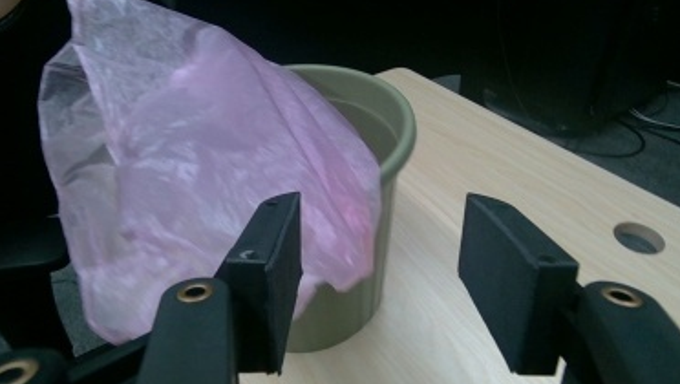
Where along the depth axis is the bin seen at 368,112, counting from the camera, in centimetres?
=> The camera is 36.8 cm from the bin seen at 368,112.
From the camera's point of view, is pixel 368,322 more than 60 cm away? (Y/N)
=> N
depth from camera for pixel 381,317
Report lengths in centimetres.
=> I'd estimate 39.4 cm.
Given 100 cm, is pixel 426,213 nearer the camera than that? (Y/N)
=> Y
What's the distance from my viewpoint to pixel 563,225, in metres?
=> Maybe 0.465 m.
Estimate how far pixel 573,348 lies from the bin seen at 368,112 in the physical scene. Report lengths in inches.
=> I'd say 12.5 in.
